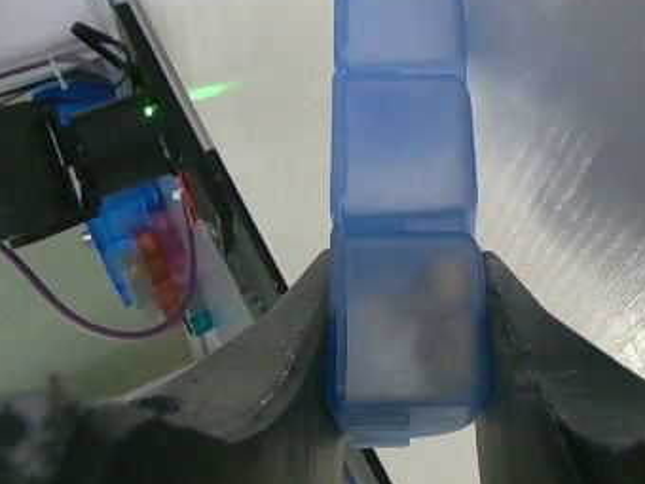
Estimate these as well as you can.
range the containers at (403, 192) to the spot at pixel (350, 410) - 3.2 cm
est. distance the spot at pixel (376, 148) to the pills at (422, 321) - 2.7 cm
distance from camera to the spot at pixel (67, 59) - 86.5 cm
